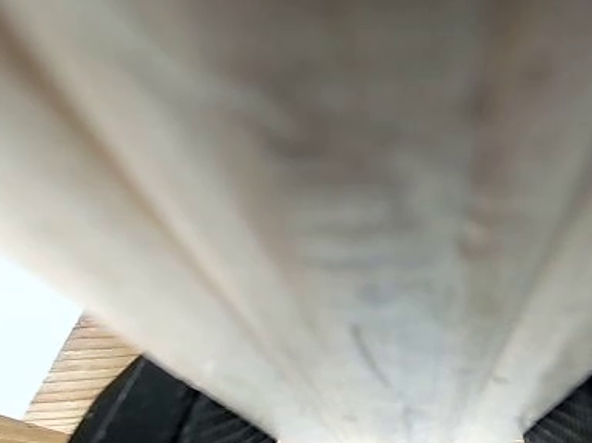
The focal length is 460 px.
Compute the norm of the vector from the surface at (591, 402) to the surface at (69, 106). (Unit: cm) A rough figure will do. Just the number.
7
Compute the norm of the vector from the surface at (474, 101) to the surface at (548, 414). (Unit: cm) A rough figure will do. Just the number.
5
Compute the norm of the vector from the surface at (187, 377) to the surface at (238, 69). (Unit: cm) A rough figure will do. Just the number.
4
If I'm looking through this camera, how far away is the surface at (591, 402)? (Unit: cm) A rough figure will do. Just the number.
5
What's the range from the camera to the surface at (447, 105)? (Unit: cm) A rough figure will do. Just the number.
4
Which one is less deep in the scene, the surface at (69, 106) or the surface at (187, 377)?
surface at (69, 106)
